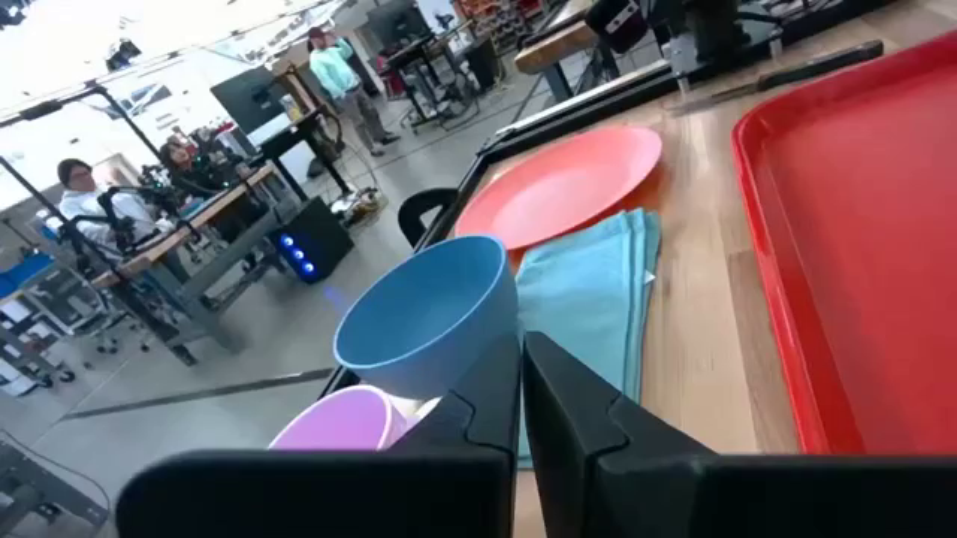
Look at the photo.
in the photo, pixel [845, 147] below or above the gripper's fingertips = Above
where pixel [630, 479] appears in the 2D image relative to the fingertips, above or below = Below
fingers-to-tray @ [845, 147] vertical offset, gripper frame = Up 2.0 centimeters
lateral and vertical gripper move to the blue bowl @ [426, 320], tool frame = Left 6.1 centimeters; down 13.2 centimeters
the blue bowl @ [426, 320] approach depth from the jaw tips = 29.6 centimeters
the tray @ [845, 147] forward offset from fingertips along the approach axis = 29.0 centimeters
